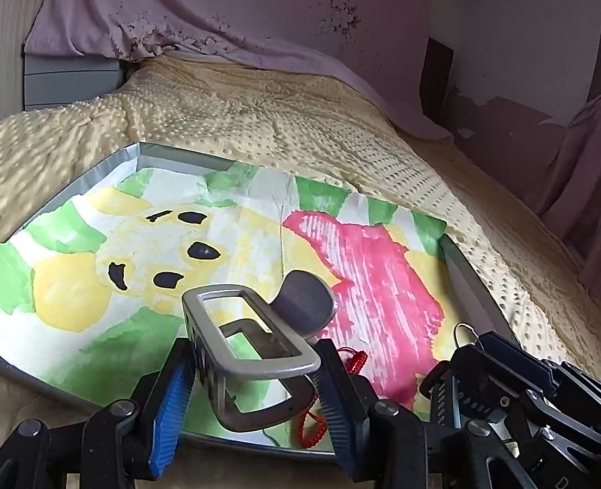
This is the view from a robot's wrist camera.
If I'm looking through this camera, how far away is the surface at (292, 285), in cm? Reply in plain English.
Along the camera's viewing axis, the surface at (292, 285) is 12.7 cm out.

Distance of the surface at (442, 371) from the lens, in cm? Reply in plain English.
The distance between the lens and the surface at (442, 371) is 15.6 cm.

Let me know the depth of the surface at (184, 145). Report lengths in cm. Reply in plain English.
The depth of the surface at (184, 145) is 36.3 cm.

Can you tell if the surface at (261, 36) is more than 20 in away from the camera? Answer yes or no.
yes

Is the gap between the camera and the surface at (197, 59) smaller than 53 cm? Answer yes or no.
no

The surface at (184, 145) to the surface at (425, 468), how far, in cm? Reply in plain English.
The surface at (184, 145) and the surface at (425, 468) sit about 39.1 cm from each other.

